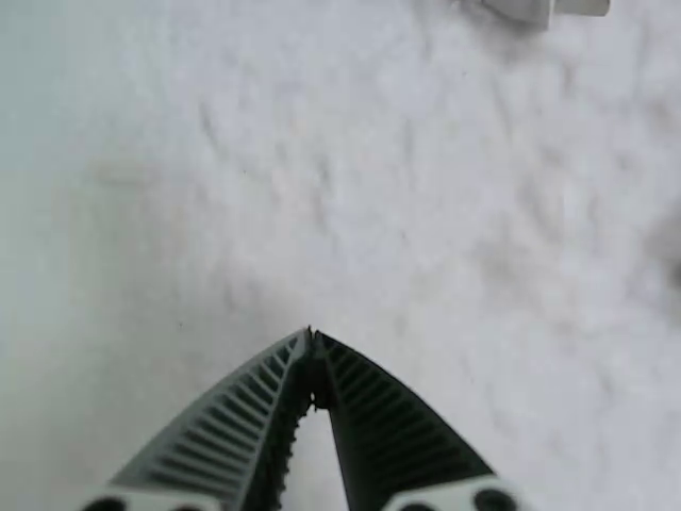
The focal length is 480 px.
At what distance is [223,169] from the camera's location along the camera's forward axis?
0.17 m

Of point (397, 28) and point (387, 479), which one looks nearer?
point (387, 479)

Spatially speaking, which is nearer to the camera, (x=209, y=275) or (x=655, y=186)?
(x=655, y=186)

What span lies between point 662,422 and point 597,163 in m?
0.07

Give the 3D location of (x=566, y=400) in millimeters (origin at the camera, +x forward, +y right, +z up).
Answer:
(140, 68, -43)

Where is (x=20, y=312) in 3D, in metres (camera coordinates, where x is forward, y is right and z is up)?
(0.179, -0.114, -0.023)

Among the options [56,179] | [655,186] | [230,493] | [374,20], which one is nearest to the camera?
[230,493]

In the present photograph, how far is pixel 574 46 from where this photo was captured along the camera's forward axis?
146 mm

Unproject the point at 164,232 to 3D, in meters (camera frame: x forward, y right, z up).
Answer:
(0.169, -0.058, 0.006)

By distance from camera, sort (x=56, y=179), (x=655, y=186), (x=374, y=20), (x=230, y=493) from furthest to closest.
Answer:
1. (x=56, y=179)
2. (x=374, y=20)
3. (x=655, y=186)
4. (x=230, y=493)

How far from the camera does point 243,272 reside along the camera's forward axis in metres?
0.16

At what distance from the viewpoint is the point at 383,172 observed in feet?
0.51

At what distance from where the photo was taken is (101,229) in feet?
0.57

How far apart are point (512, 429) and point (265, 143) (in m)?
0.12

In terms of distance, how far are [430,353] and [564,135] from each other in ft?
0.25

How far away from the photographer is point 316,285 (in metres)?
0.16

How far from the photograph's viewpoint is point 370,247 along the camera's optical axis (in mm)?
154

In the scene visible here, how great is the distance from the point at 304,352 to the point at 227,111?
0.09m

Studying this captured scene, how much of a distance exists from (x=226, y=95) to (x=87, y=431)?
127 mm

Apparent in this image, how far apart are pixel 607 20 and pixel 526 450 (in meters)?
0.13

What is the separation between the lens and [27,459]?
0.17 m

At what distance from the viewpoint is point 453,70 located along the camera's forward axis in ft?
0.50

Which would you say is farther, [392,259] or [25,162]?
[25,162]
